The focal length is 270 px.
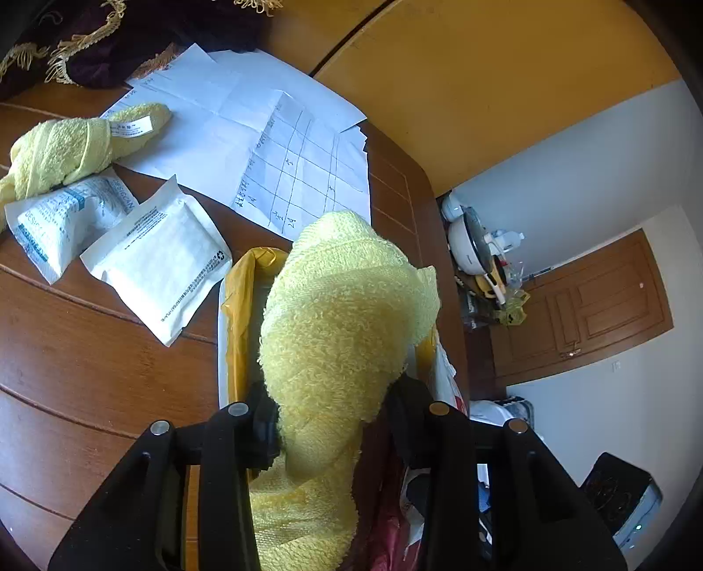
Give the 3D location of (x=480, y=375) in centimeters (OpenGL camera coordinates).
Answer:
(124.7, -76.7, -204.7)

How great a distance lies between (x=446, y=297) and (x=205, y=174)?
1.097 ft

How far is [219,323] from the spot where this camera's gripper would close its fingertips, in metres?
0.072

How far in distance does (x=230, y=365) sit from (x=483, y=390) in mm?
2488

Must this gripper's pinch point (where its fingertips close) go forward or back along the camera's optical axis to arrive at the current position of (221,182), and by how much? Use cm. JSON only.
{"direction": "forward", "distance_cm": 4.7}

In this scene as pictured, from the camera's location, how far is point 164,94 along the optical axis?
6.39 inches

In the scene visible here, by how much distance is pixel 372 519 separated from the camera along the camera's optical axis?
164 mm

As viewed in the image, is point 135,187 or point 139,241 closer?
point 139,241

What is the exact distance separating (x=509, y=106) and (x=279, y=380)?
582 millimetres

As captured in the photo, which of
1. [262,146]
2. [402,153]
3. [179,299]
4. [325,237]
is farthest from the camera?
[402,153]

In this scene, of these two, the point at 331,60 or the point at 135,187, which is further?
the point at 331,60

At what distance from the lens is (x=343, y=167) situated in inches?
11.77

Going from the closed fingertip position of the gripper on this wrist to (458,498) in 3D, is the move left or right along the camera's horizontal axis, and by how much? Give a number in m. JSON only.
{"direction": "right", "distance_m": 0.028}

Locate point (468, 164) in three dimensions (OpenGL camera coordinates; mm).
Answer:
(298, 280, -520)

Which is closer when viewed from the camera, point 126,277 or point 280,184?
point 126,277

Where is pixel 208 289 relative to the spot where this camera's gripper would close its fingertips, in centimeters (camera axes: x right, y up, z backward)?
(-7.5, 3.4, -1.4)

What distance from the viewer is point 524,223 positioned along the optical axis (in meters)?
1.509

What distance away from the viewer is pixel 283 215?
21.4cm

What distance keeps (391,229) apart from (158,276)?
26.6 cm

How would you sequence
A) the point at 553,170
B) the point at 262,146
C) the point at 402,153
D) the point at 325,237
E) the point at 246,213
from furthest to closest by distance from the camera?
the point at 553,170, the point at 402,153, the point at 262,146, the point at 246,213, the point at 325,237

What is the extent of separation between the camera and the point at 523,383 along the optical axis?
80.35 inches

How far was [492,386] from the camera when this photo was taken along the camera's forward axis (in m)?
2.191

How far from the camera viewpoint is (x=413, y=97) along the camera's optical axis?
1.231 ft

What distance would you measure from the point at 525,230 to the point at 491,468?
203.8cm

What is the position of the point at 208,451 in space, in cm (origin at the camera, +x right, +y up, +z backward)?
(-3.5, -4.5, -5.9)

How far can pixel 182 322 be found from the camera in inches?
5.15

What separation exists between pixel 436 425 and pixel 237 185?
7.76 inches
